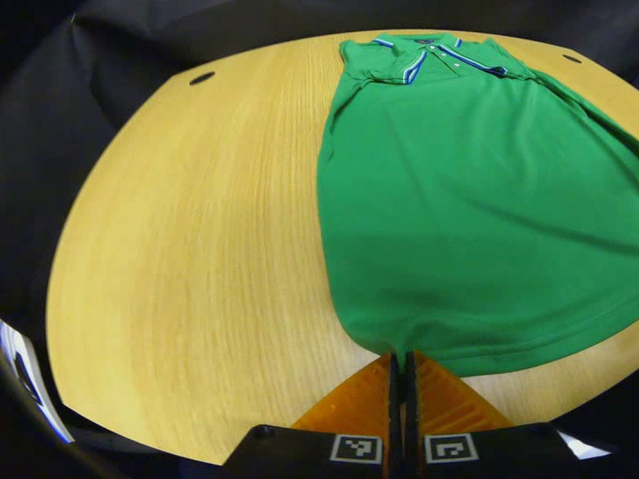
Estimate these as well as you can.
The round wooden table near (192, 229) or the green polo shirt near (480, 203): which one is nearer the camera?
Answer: The green polo shirt is the nearer one.
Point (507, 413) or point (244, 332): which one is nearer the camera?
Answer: Point (507, 413) is the nearer one.
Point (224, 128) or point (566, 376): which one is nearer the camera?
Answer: Point (566, 376) is the nearer one.
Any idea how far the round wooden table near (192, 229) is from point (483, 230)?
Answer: I'd say 21.2 cm.
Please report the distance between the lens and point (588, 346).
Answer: It's 9.9 cm away.
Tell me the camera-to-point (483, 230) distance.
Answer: Approximately 15.5 cm.
